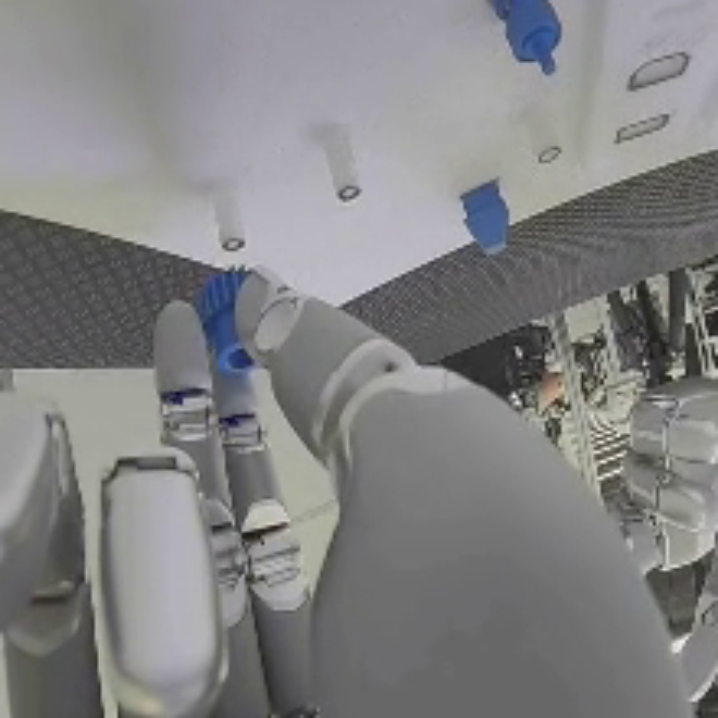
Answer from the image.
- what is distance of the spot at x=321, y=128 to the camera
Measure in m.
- I'd estimate 0.140 meters.
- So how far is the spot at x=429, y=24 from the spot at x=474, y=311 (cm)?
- It's about 36.8 centimeters.
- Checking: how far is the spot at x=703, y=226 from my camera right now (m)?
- Maybe 0.371 meters.
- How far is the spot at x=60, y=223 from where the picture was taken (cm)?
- I'd say 13.7 centimeters.
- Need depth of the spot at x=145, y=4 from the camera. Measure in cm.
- It's 7.9 centimeters away.
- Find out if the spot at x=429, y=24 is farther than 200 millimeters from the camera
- no
